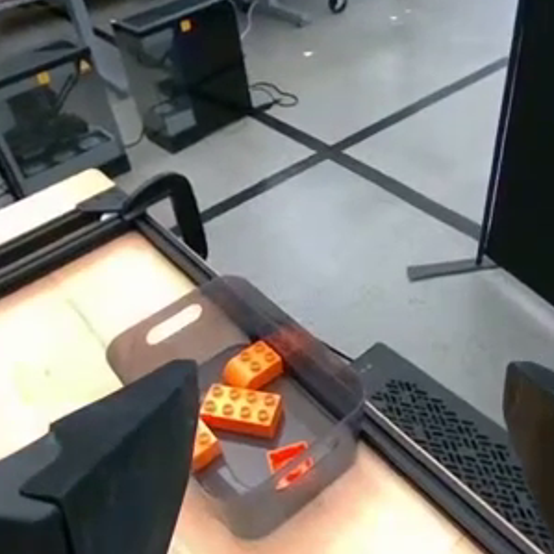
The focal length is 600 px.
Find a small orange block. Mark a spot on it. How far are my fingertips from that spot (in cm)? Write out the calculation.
Where the fingertips would meet: at (363, 381), depth ≈ 10.9 cm
Small orange block: at (252, 369), depth ≈ 53.7 cm
Forward = object depth − fingertip depth = 53.7 − 10.9 = 42.8 cm
Right of the fingertips ≈ -5.8 cm
Down from the fingertips ≈ 6.2 cm
Total distance = √(forward² + right² + down²) = √(42.8² + (-5.8)² + 6.2²) = 43.6 cm
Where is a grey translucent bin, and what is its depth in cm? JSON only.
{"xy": [236, 315], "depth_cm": 57.7}
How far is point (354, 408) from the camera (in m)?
0.43
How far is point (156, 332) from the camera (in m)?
0.53
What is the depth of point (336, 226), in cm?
204.6
